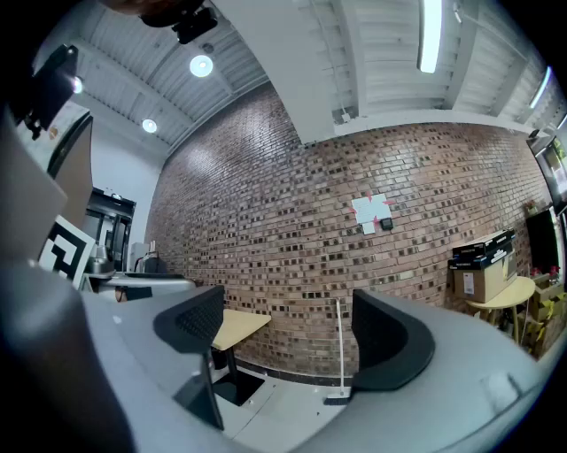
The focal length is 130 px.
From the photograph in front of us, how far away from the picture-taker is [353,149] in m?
1.167

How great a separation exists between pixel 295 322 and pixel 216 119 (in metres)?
4.710

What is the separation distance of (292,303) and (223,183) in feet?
5.983

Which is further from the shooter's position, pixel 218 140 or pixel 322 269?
pixel 218 140

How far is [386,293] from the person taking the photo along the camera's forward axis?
0.806 meters

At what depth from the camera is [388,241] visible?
0.892 metres

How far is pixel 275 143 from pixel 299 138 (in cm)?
32.5

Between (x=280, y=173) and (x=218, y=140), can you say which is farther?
(x=218, y=140)

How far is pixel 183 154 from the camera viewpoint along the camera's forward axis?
3.246m

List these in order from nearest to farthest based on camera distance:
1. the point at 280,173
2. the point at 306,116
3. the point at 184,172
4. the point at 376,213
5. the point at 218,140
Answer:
1. the point at 376,213
2. the point at 306,116
3. the point at 280,173
4. the point at 218,140
5. the point at 184,172

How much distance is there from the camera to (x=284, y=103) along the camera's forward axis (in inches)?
37.68

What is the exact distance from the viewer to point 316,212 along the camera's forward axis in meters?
1.187

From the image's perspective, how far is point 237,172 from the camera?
1.788 meters

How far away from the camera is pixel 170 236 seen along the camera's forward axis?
2317 mm

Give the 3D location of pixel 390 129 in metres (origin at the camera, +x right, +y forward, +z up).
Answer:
(1.125, 1.039, 1.027)

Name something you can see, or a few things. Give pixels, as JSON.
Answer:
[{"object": "broom", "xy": [337, 401]}]

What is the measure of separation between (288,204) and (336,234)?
1.793ft

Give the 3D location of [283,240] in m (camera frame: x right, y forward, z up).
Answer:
(-0.026, 1.258, -0.148)
